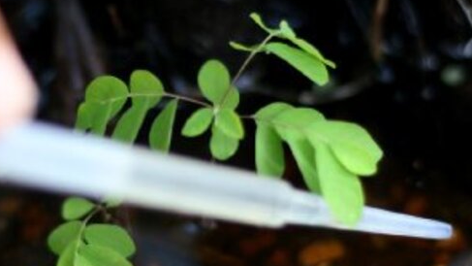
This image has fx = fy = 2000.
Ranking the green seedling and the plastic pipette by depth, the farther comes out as the green seedling.
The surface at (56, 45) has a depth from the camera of 62 centimetres.
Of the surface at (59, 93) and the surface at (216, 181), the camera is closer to the surface at (216, 181).
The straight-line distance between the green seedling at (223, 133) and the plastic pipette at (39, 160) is 16 centimetres.
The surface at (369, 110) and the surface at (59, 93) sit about 10 centimetres from each other.
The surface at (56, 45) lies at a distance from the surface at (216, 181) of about 24 centimetres.
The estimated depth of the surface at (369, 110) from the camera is 62 centimetres.
